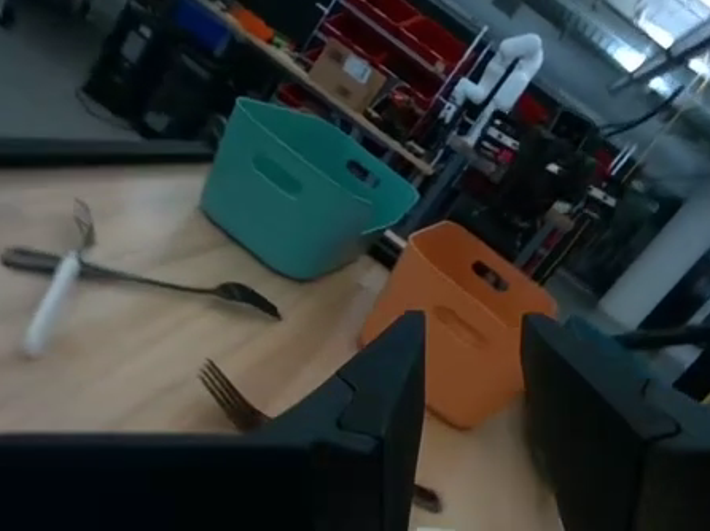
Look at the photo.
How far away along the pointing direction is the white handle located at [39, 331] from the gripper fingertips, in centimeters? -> 15.4
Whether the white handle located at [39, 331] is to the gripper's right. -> no
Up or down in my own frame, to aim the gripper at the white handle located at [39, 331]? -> down
